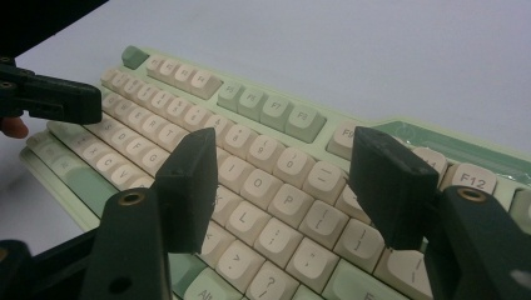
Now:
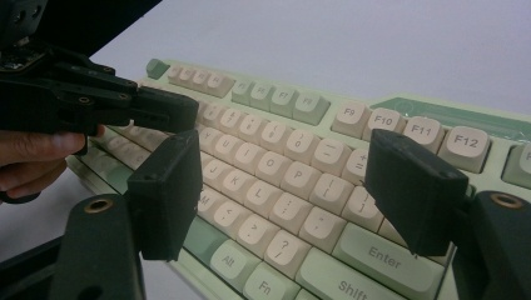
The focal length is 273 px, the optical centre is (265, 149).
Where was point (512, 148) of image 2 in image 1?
[518, 190]
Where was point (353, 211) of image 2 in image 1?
[348, 249]
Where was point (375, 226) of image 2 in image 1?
[370, 266]
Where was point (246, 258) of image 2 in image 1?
[225, 293]
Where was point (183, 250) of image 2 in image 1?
hidden
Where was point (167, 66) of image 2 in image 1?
[146, 56]
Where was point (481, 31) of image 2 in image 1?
[480, 53]
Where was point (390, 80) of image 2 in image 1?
[386, 96]
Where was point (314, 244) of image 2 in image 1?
[303, 281]
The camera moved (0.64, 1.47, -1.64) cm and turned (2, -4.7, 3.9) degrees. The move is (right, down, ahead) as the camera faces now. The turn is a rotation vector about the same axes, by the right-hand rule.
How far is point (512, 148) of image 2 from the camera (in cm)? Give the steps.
In image 1: (518, 190)
Lens distortion: small
Corrected for the turn = (518, 190) rotated by (-2, 4.7, -3.9) degrees = (567, 184)
Shift in x = 567 − 512 = 55 px
Pixels from centre = 567 − 265 = 302 px
Depth = (focal length × move right − pixels from centre × move ahead) ÷ shift = (273 × 0.64 − 302 × (-1.64)) ÷ 55 = (174.72 − (-495.28)) ÷ 55 = 670 ÷ 55 = 12.2 cm
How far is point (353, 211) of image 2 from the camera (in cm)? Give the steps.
In image 1: (348, 249)
Lens distortion: small
Corrected for the turn = (348, 249) rotated by (-2, 4.7, -3.9) degrees = (382, 256)
Shift in y = 256 − 211 = 45 px
Pixels from centre = 256 − 149 = 107 px
Depth = (focal length × move down − pixels from centre × move ahead) ÷ shift = (273 × 1.47 − 107 × (-1.64)) ÷ 45 = (401.31 − (-175.48)) ÷ 45 = 576.79 ÷ 45 = 12.8 cm
